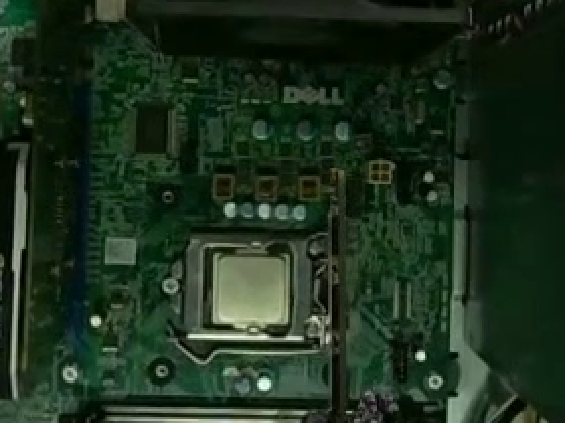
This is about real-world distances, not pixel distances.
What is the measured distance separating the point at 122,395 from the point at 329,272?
104 millimetres

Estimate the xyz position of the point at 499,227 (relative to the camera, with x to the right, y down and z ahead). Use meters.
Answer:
(0.085, 0.006, 0.316)

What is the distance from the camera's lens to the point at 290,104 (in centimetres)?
35.0

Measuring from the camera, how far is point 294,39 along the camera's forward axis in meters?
0.258

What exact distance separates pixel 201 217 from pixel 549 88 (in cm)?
16.0

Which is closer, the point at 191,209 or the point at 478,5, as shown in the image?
the point at 478,5

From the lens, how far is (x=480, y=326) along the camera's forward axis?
339mm

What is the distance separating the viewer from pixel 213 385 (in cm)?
35.7

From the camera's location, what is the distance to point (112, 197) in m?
0.351

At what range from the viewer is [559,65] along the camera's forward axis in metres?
0.249

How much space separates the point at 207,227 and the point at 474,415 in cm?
14.8

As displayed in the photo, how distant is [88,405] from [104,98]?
13.3cm

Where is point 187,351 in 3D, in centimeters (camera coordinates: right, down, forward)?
(-4.1, 5.9, 35.2)

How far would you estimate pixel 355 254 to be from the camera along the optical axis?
0.355 metres

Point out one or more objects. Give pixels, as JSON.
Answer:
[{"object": "ram", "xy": [335, 302]}]

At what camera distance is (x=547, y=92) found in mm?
260

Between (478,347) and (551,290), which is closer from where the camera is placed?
(551,290)
